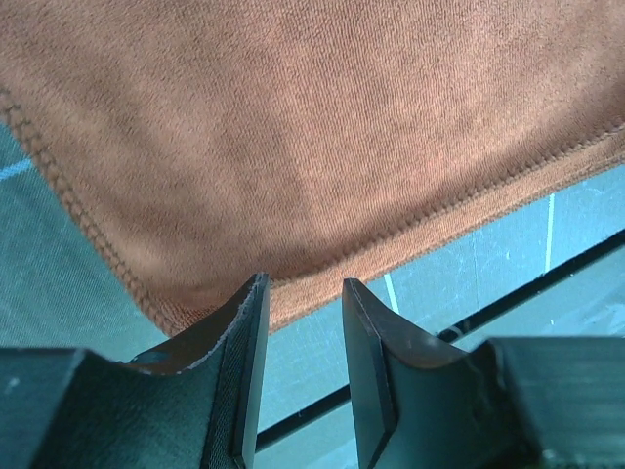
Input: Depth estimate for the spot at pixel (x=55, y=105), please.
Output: Close to 11.2 cm.
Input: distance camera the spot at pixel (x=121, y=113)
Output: It's about 12.0 cm away.
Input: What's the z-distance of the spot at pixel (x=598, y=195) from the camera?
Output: Close to 23.1 cm.
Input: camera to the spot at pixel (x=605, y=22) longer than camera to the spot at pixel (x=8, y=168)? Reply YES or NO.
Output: YES.
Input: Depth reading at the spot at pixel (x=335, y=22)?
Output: Roughly 12.6 cm from the viewpoint.
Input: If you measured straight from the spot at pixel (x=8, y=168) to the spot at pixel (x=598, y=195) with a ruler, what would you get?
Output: Estimated: 29.2 cm.
